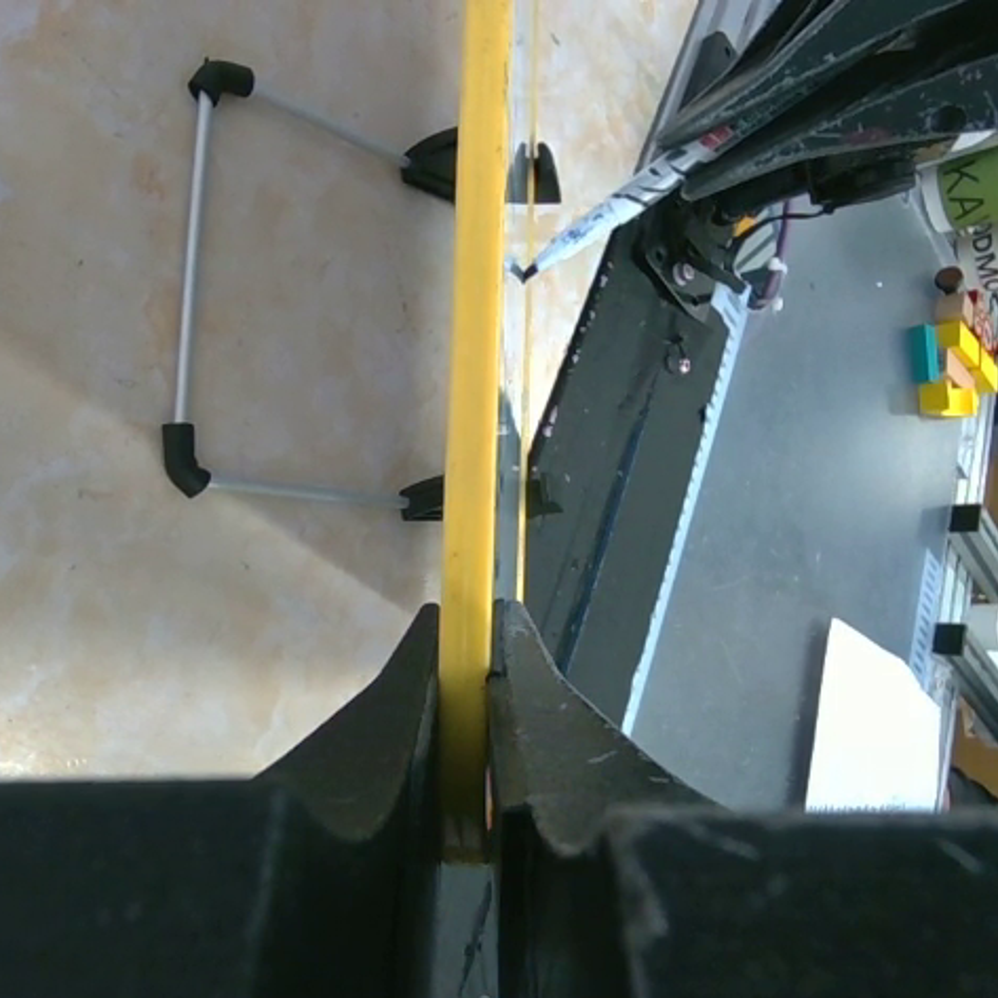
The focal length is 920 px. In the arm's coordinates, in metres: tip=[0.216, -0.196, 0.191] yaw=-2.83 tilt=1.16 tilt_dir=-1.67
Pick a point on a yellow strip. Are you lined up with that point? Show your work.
Yellow strip: pixel (469, 507)
Going straight down, the gripper lands at: (75, 626)
Error right in the image: about -0.026 m (measured parallel to the ground, though from here the point appears right of the landing spot)
Error up in the image: about 0.015 m
Image right, in the arm's axes = (cos(yaw), sin(yaw)) = (cos(-2.83), sin(-2.83)) = (-0.952, -0.307)
Image up, in the arm's axes = (-sin(yaw), cos(yaw)) = (0.307, -0.952)
Move = error right * image right + error up * image up = -0.026 * (-0.952, -0.307) + 0.015 * (0.307, -0.952) = (0.029, -0.006) m
Target = tip + move = (0.216, -0.196) + (0.029, -0.006) = (0.245, -0.202) m
Length of the move = sqrt(0.029^2 + (-0.006)^2) = 0.030 m
Lined up (within 0.02 m)? 0.030 >= 0.02, so no
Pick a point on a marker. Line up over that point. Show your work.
Marker: pixel (655, 180)
Going straight down, the gripper lands at: (75, 626)
Error right in the image: about 0.120 m
Error up in the image: about 0.137 m
Image right, in the arm's axes = (cos(yaw), sin(yaw)) = (cos(-2.83), sin(-2.83)) = (-0.952, -0.307)
Image up, in the arm's axes = (-sin(yaw), cos(yaw)) = (0.307, -0.952)
Move = error right * image right + error up * image up = 0.120 * (-0.952, -0.307) + 0.137 * (0.307, -0.952) = (-0.072, -0.167) m
Target = tip + move = (0.216, -0.196) + (-0.072, -0.167) = (0.144, -0.363) m
Length of the move = sqrt((-0.072)^2 + (-0.167)^2) = 0.182 m
Lined up before the move (within 0.02 m)? 0.182 >= 0.02, so no
